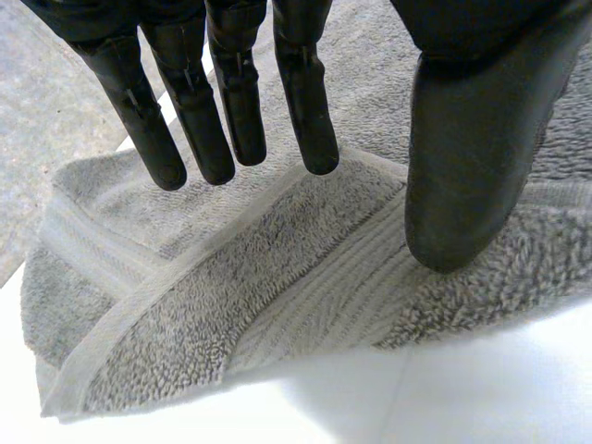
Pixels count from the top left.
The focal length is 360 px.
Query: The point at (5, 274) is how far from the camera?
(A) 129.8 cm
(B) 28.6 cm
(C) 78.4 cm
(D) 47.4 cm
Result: D
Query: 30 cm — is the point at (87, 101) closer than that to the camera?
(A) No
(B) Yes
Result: A
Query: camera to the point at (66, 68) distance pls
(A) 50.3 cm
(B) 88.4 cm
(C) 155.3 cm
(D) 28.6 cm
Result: A
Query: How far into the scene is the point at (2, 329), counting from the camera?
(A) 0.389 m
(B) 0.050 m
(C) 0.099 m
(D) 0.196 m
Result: A
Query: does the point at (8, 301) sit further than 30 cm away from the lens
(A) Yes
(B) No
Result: A
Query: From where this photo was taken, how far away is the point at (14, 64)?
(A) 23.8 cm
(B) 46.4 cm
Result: B
